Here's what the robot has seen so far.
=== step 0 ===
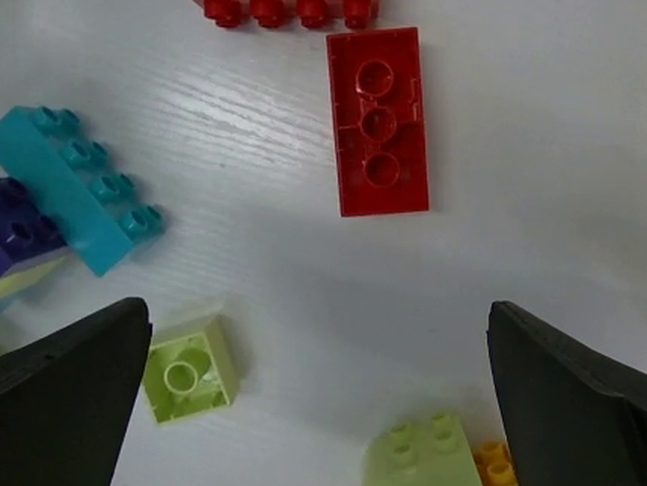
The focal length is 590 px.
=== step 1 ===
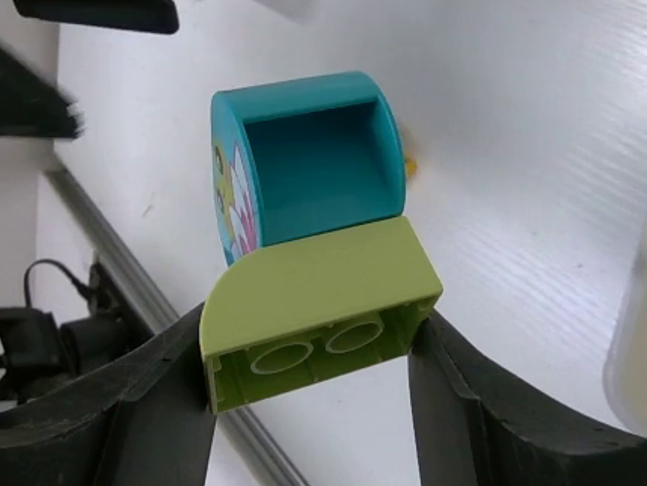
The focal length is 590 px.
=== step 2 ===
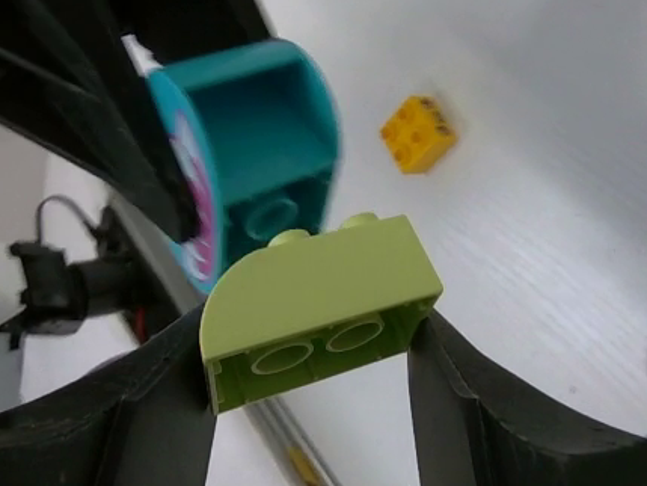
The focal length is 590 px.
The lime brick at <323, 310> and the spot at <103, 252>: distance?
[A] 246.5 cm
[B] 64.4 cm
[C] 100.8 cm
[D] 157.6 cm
[B] 64.4 cm
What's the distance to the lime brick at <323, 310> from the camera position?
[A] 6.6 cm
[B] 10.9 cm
[B] 10.9 cm
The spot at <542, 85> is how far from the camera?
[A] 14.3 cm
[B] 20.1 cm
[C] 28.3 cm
[C] 28.3 cm
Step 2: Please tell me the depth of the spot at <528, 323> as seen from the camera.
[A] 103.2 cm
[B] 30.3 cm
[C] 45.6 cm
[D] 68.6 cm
[B] 30.3 cm
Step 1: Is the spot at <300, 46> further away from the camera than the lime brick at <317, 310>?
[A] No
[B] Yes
[B] Yes
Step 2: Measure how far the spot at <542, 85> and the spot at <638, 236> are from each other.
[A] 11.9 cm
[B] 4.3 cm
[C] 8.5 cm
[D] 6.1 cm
[C] 8.5 cm
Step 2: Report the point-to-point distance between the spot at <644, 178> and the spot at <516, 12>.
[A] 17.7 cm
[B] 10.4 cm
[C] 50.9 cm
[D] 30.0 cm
[B] 10.4 cm
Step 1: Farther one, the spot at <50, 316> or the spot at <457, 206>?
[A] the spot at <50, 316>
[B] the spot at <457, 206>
[A] the spot at <50, 316>
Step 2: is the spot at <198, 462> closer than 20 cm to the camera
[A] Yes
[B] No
[A] Yes
